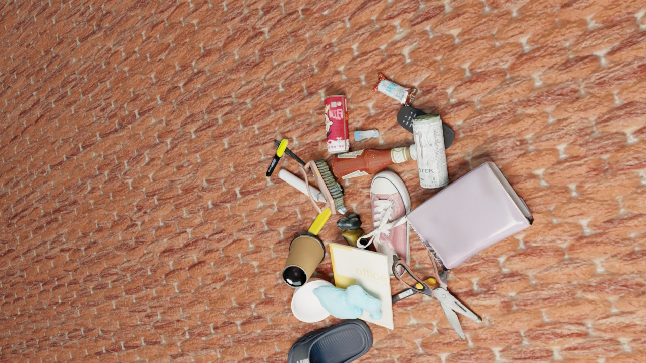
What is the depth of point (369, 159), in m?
1.01
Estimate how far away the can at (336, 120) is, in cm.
109.1
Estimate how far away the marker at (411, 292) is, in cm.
103.2
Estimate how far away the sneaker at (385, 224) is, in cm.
101.6
